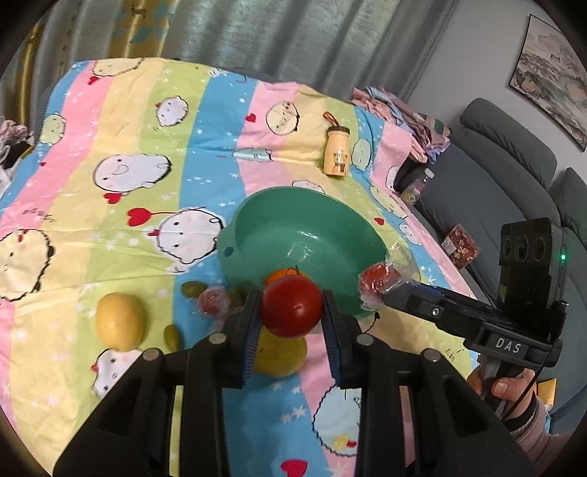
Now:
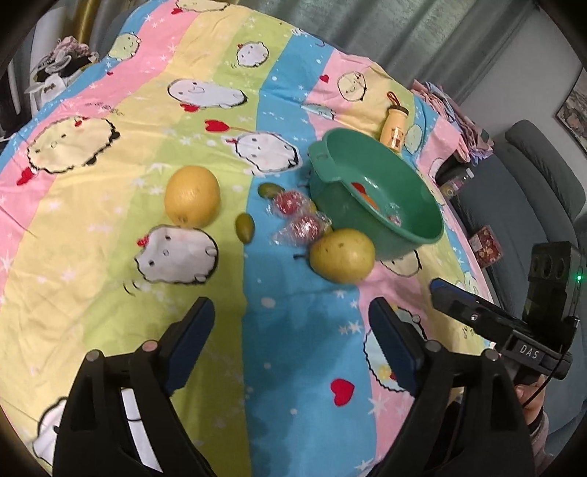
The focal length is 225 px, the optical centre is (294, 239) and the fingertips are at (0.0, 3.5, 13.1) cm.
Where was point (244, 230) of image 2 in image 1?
[171, 345]
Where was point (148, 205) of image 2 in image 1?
[90, 330]
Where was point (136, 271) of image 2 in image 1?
[95, 398]
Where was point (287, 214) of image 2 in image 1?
[212, 314]
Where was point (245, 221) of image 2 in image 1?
[171, 334]
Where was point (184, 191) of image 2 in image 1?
[107, 325]
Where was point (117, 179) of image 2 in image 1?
[61, 305]
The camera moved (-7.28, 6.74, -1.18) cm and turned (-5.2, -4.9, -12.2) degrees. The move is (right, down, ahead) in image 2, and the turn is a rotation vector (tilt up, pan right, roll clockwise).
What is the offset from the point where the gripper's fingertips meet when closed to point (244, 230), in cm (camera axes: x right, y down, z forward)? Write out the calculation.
Same point in image 1: (171, 345)
Lens distortion: too large to triangulate
Estimated depth ≈ 20.5 cm
Right of the camera = (x - centre x) × depth / focal length = (244 - 294) × 20.5 / 225 = -4.6 cm
Down from the camera = (y - centre y) × depth / focal length = (230 - 239) × 20.5 / 225 = -0.8 cm
Offset = (right, down, depth) - fingertips = (-4.6, -0.8, 20.5) - (0.0, 3.5, 13.1) = (-4.6, -4.3, 7.4) cm
Between the fingers? no
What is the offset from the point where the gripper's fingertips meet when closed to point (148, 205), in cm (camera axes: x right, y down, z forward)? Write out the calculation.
Same point in image 1: (90, 330)
Lens distortion: too large to triangulate
Estimated depth ≈ 18.2 cm
Right of the camera ≈ -14.1 cm
Down from the camera ≈ -3.3 cm
Offset = (right, down, depth) - fingertips = (-14.1, -3.3, 18.2) - (0.0, 3.5, 13.1) = (-14.1, -6.8, 5.1) cm
Between the fingers? no
